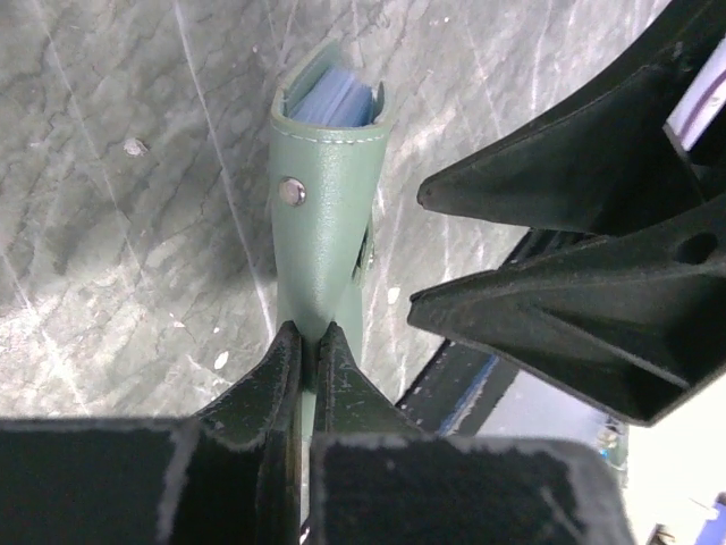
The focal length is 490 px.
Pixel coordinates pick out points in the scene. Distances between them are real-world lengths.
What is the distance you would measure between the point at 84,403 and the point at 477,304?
14.1 centimetres

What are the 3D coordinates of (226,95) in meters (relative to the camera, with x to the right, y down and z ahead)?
(-0.048, -0.062, 0.171)

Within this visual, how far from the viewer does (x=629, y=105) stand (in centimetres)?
16.8

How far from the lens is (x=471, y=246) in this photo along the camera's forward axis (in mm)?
317

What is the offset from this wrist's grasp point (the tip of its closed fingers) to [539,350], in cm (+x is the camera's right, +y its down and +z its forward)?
(7.0, 0.6, 0.9)

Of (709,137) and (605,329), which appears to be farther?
(709,137)

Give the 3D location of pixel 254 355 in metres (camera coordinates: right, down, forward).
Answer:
(-0.049, 0.038, 0.220)

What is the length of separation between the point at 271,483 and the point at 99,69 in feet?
0.457

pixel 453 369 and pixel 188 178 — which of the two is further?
pixel 453 369

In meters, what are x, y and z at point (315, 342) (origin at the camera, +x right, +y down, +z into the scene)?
(-0.013, 0.018, 0.128)

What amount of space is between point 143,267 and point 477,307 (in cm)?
11.4

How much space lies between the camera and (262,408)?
8.2cm

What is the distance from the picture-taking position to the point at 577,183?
19.0 centimetres

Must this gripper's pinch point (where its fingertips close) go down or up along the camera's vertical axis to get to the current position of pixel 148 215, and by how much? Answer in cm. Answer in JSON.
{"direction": "up", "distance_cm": 3.8}

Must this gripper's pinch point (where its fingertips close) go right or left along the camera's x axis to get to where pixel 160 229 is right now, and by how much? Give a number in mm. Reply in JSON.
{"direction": "left", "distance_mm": 58}

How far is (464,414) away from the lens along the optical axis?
38.1cm

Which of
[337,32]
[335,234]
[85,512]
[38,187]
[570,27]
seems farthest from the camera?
[570,27]

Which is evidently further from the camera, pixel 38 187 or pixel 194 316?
pixel 194 316

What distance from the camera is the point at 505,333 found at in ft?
0.509

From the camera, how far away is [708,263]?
11.2 cm

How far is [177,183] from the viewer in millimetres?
168

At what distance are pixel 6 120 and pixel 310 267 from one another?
0.310ft

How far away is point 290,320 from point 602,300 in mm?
87

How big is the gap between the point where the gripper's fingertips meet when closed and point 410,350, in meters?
0.167

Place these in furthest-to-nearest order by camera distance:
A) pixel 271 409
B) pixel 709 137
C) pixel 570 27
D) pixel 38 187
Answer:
pixel 570 27
pixel 709 137
pixel 38 187
pixel 271 409

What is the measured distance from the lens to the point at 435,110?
0.250 meters
